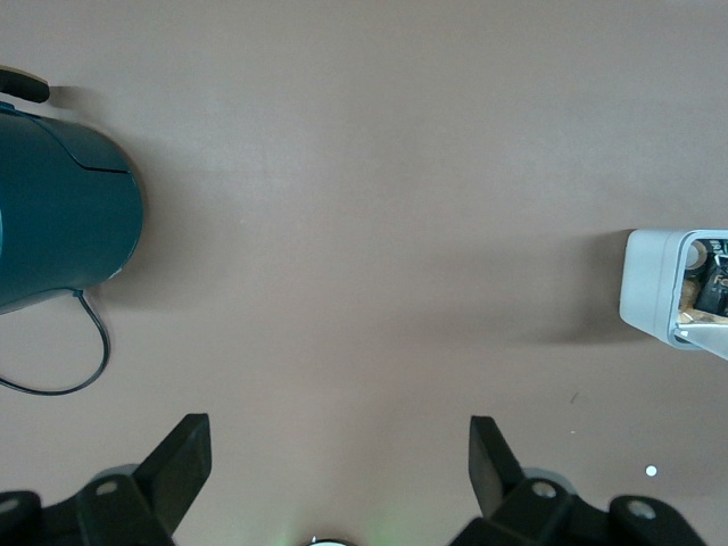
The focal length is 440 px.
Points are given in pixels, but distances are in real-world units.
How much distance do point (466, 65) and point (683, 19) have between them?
0.976 ft

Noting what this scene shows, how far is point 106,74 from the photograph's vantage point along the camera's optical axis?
586mm

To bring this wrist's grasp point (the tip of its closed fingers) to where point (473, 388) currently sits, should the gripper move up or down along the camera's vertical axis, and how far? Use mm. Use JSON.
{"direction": "down", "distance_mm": 108}

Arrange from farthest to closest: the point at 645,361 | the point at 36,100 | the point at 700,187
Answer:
1. the point at 645,361
2. the point at 700,187
3. the point at 36,100

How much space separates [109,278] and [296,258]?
26.4 centimetres

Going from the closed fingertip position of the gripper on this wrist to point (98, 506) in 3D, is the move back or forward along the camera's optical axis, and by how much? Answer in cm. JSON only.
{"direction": "back", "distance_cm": 6.6}

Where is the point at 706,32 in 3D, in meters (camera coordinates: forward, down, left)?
(0.596, -0.333, -0.461)

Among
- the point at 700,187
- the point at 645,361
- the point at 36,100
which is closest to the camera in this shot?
the point at 36,100

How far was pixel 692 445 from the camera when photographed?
70.3 centimetres

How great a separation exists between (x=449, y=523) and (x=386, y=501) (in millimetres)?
114

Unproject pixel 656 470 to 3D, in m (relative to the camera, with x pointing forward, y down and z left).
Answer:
(0.709, 0.312, -0.470)

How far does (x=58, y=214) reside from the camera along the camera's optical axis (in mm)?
442

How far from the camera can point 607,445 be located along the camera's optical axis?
27.54 inches

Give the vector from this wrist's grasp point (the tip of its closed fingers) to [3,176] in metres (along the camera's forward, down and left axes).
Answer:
(0.217, -0.150, 0.307)

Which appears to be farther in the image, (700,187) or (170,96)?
(700,187)

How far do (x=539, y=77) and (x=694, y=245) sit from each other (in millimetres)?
298

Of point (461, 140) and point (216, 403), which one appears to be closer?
point (461, 140)

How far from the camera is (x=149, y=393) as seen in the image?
0.667 m

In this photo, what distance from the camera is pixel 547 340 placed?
0.666 metres

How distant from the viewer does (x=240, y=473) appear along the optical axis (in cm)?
69.4

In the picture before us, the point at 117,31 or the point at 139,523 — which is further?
the point at 117,31

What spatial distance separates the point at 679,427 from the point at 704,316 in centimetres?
23.9

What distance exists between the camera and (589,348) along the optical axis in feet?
2.197

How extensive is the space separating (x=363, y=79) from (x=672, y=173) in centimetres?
46.1

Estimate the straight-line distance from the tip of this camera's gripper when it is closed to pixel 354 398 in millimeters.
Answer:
526

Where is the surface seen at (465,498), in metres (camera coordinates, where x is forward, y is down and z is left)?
(0.711, 0.358, -0.159)

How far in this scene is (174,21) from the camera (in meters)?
0.576
